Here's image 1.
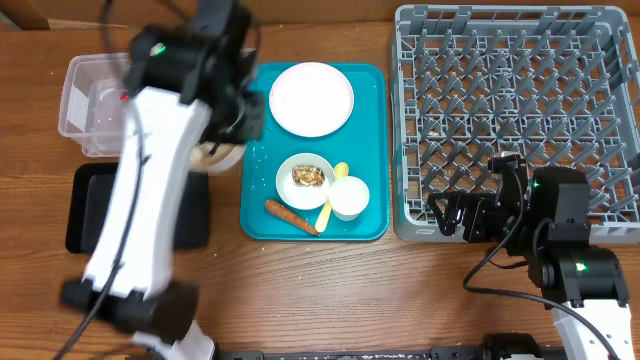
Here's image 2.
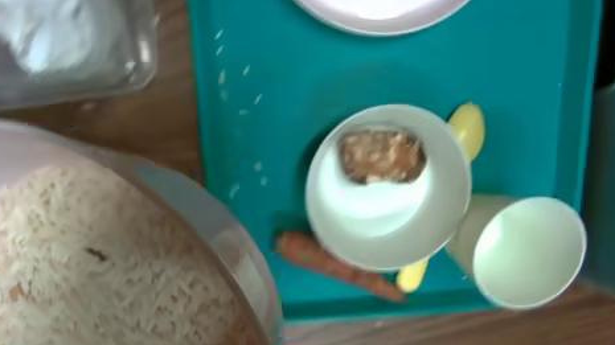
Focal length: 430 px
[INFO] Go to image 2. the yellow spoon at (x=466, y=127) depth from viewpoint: 0.33 m
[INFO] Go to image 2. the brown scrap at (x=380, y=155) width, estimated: 0.04 m
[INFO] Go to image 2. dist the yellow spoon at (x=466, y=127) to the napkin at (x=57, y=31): 0.30 m
